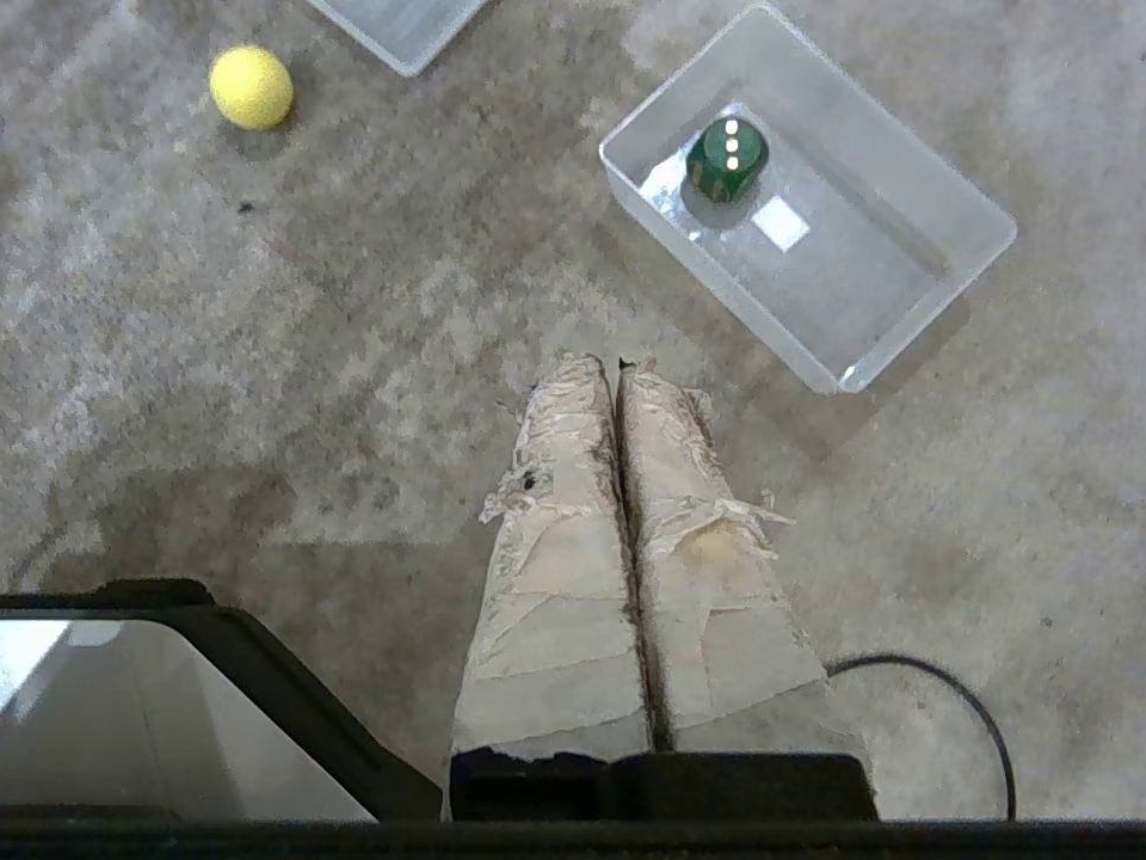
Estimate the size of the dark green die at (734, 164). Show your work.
Physical span ~ 5.4 cm
Opposite edges: (699, 138), (755, 180)
Apparent span = sqrt((755 - 699)**2 + (180 - 138)**2) = 70 px
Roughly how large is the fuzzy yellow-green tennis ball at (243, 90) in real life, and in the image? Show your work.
Physical span ~ 6.4 cm
Opposite edges: (218, 104), (287, 69)
Apparent span = sqrt((287 - 218)**2 + (104 - 69)**2) = 77 px
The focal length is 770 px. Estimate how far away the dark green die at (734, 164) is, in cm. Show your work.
Distance = focal length * physical span / apparent span = 770 * 5.4 / 70 = 59.4 cm
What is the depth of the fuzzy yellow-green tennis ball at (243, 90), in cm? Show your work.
Distance = focal length * physical span / apparent span = 770 * 6.4 / 77 = 64.0 cm
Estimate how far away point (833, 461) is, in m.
0.616
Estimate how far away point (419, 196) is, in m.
0.663
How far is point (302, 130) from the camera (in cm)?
67.7
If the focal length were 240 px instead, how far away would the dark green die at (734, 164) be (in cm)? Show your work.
Distance = focal length * physical span / apparent span = 240 * 5.4 / 70 = 18.5 cm
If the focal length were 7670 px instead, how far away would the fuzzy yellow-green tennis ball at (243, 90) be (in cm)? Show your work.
Distance = focal length * physical span / apparent span = 7670 * 6.4 / 77 = 637.5 cm
